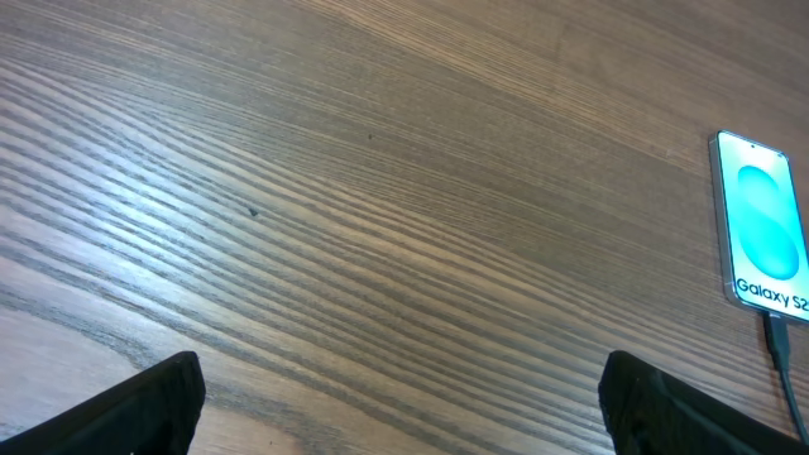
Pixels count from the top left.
fingertips → the phone (cm) = 32.6
